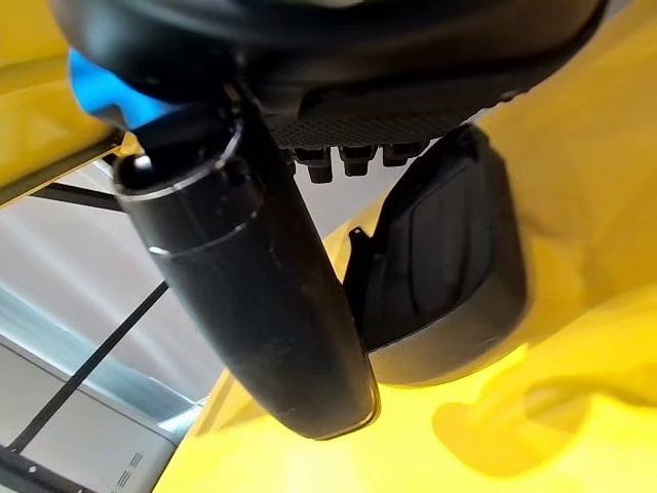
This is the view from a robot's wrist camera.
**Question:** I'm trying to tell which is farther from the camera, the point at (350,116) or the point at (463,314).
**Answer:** The point at (463,314) is more distant.

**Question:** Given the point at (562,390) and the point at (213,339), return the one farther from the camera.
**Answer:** Looks like the point at (562,390).

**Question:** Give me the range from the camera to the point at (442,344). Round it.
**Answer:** The point at (442,344) sits about 13 cm away.

